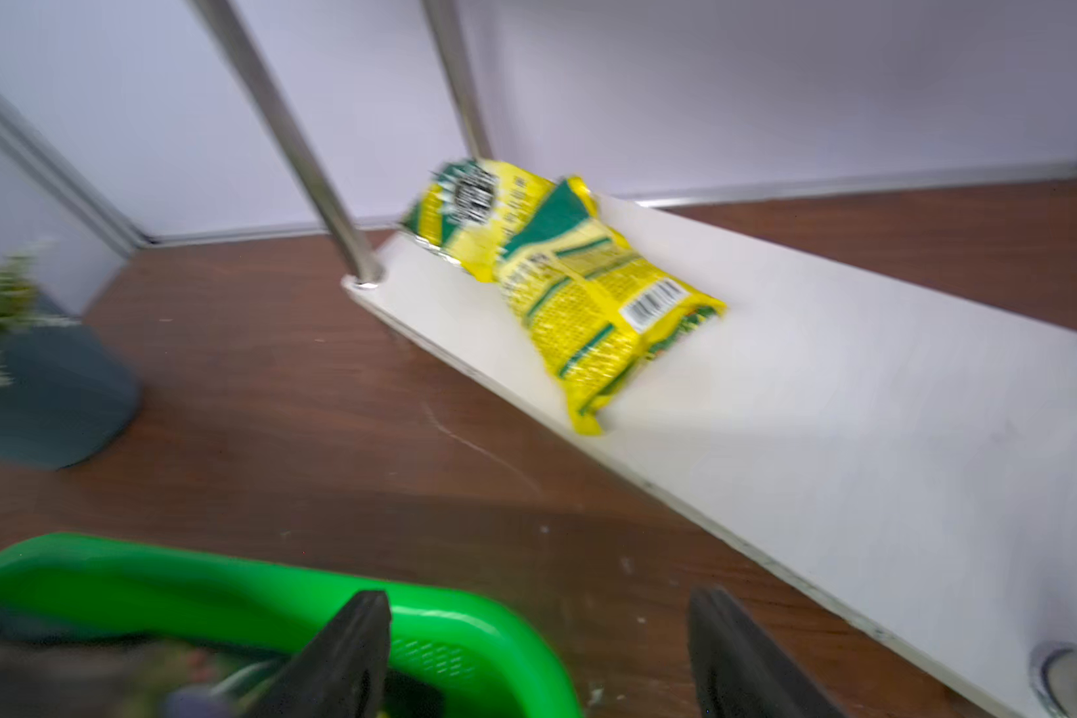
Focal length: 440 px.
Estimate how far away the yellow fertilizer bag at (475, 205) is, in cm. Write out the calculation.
True span ≈ 8.4 cm
Edges: (443, 256), (504, 162)
Span in pixels = √((504 - 443)² + (256 - 162)²) = 112 px
Depth = focal length × true span / span in pixels = 440 × 8.4 / 112 = 33.0 cm
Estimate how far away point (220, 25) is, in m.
0.251
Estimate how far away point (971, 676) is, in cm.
17.6
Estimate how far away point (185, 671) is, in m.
0.167
